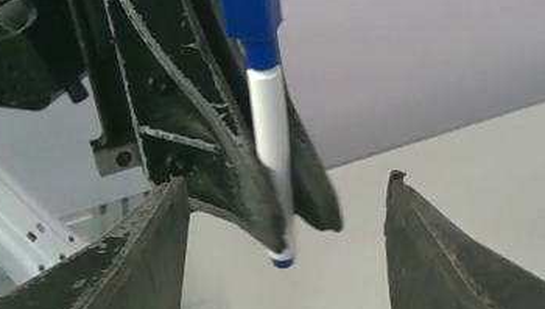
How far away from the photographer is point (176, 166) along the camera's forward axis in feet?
0.761

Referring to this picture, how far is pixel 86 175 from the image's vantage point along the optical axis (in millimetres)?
870

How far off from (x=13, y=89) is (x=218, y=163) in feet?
0.669

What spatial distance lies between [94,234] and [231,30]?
0.734 meters

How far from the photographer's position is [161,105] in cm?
22.6

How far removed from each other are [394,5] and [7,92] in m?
0.565

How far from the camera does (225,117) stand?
0.658 ft

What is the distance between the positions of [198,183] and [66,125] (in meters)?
0.644

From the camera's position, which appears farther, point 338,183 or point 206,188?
point 338,183

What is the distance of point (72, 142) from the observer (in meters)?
0.840

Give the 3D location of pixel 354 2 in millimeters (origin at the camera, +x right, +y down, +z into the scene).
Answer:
(101, -187, 814)

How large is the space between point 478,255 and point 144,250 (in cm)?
5.1

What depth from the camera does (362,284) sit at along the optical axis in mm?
704

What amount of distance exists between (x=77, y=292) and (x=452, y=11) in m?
0.829

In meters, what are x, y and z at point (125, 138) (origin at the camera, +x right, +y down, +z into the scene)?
(-0.054, -0.006, 0.249)

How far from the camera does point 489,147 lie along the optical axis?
2.748ft

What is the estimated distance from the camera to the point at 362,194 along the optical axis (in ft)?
2.669

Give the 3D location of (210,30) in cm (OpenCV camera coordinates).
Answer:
(-1.9, -4.0, 21.4)

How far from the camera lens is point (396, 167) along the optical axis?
84.1cm
